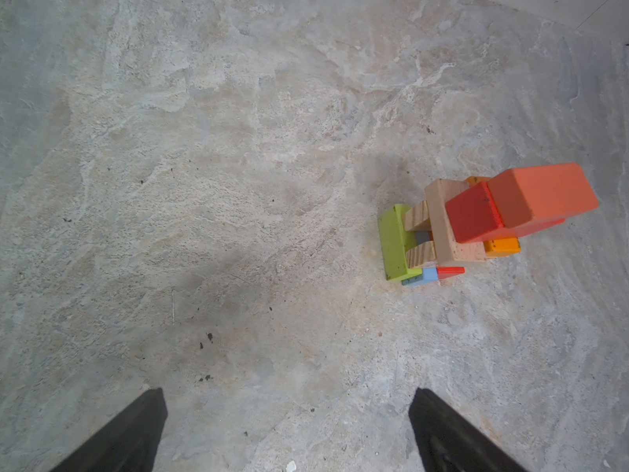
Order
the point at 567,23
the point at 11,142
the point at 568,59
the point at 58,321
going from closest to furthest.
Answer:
the point at 58,321
the point at 11,142
the point at 568,59
the point at 567,23

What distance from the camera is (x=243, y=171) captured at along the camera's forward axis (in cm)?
24.1

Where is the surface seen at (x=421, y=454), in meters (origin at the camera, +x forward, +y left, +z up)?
(0.087, -0.035, -0.067)

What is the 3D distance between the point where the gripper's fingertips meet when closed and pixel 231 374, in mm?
114

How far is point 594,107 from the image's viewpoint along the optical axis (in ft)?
1.567

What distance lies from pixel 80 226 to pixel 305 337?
19.1cm

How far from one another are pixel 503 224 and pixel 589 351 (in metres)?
0.257

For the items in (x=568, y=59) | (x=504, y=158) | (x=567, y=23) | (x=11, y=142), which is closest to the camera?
(x=11, y=142)

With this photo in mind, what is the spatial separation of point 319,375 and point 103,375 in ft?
0.503

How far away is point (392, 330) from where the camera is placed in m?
0.239

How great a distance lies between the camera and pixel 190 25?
277 millimetres

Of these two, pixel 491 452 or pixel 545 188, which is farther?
pixel 545 188

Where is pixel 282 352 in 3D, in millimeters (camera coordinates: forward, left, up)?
(201, 26, -86)

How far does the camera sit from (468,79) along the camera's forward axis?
399 millimetres

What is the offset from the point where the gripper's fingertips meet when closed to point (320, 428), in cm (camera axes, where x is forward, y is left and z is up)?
(10.2, -1.4, -8.0)

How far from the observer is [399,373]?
8.96 inches

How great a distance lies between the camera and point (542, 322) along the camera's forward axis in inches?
11.76

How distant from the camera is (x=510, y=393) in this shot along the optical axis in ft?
0.844

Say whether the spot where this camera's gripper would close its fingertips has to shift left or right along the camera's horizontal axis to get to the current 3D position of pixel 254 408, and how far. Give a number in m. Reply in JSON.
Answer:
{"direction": "left", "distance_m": 0.034}

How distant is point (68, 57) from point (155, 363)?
0.262 meters

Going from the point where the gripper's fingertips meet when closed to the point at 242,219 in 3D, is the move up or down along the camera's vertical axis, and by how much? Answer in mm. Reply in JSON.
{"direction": "up", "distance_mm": 69}

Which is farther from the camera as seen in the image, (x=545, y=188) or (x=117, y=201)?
(x=117, y=201)

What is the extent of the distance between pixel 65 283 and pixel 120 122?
13.3 cm

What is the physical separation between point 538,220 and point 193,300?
226 mm

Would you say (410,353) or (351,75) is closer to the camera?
(410,353)

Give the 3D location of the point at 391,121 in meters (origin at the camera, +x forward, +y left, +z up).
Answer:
(0.325, -0.087, 0.123)

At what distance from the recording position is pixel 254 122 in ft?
0.861
